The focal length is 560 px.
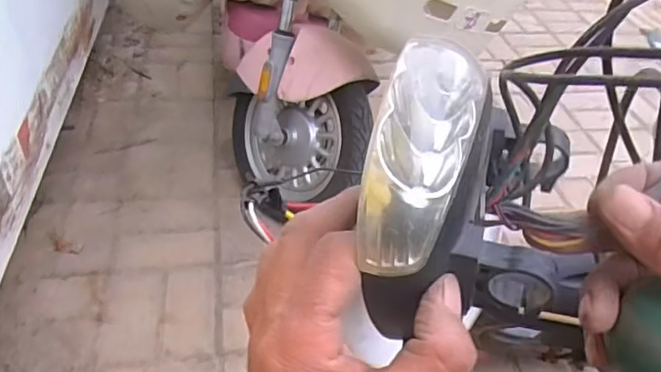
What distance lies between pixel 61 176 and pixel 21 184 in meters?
0.553

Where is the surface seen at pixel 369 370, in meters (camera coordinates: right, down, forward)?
(0.014, 0.068, 0.207)

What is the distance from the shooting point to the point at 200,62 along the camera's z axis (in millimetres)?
1765

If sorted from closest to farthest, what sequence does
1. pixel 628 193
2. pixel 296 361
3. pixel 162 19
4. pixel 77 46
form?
pixel 296 361
pixel 628 193
pixel 77 46
pixel 162 19

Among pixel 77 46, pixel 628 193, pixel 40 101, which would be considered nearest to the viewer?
pixel 628 193

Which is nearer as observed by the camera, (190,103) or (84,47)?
(84,47)

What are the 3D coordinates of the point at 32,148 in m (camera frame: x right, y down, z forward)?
(-0.442, -0.056, 0.833)

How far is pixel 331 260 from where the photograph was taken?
0.202 meters

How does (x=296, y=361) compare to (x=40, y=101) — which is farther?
(x=40, y=101)

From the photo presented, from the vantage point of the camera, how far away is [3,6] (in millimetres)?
714

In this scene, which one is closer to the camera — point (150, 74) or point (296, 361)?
point (296, 361)

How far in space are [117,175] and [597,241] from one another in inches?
48.42

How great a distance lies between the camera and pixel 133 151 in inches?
53.91

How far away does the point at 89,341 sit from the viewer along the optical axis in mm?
970

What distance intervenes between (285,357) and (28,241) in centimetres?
112.4

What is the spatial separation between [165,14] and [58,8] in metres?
0.360

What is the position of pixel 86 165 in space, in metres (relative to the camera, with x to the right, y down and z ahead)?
(-0.579, -0.050, 1.337)

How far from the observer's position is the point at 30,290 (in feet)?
3.492

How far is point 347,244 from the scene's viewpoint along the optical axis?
0.667ft

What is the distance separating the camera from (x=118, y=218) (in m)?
1.177

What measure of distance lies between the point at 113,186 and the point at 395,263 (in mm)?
1185

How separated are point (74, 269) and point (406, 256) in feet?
3.404

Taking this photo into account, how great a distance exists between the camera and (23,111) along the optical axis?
79.5cm
